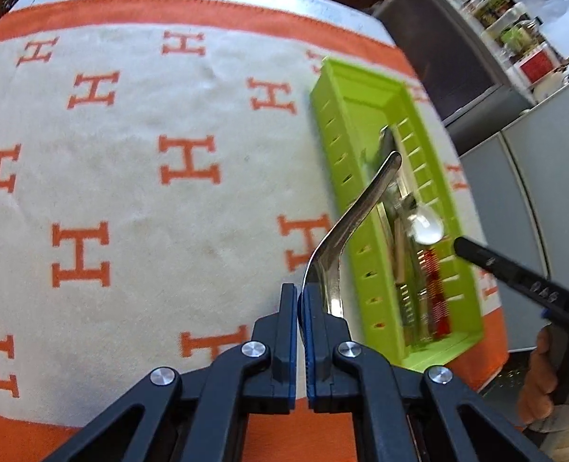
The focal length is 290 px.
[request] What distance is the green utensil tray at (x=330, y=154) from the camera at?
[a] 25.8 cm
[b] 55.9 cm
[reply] a
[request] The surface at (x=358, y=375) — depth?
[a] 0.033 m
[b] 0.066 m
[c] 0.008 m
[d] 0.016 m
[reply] b
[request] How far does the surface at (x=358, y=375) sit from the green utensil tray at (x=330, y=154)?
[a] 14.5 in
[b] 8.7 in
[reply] b
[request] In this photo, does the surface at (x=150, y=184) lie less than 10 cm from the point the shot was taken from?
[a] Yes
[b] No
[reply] b
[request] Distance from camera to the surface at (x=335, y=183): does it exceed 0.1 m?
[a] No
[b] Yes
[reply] b
